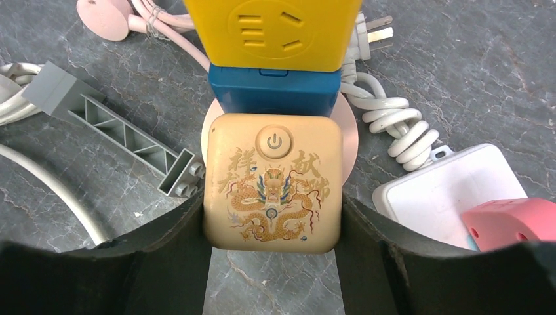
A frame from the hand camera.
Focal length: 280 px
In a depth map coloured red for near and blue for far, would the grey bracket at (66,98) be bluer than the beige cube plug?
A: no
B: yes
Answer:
B
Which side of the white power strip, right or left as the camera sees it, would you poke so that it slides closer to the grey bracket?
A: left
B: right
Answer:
B
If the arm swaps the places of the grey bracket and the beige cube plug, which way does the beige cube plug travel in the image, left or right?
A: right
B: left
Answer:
B
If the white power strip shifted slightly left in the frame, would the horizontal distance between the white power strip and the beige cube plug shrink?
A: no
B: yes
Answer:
B
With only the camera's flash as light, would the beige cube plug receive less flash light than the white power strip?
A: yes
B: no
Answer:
B
